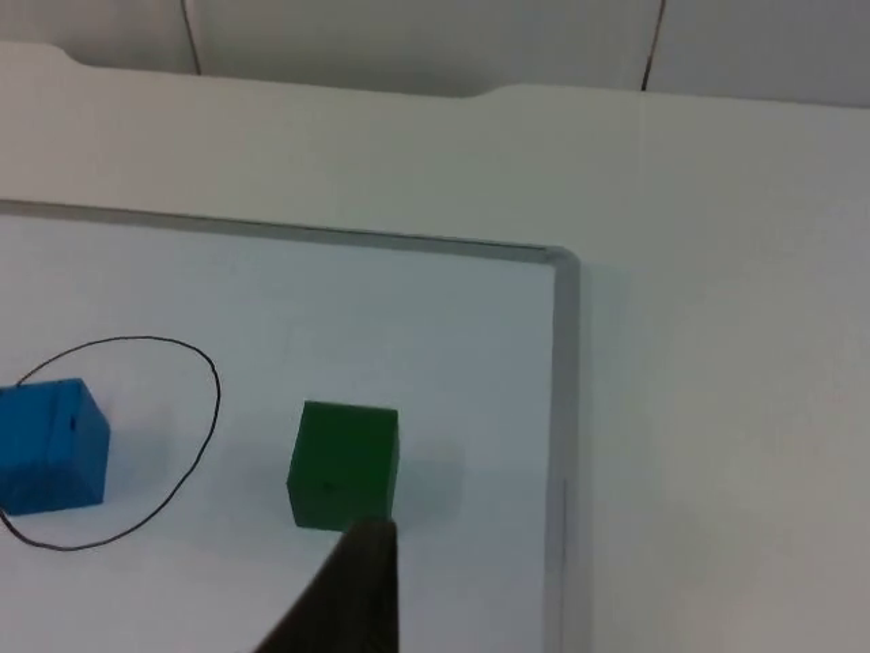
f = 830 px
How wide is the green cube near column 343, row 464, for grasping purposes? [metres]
about 0.052m
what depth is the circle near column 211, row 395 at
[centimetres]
about 49.6cm
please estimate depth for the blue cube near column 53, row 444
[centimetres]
about 41.4cm
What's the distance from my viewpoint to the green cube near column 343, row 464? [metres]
about 0.409m
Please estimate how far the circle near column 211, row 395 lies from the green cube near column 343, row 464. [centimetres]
about 12.7cm
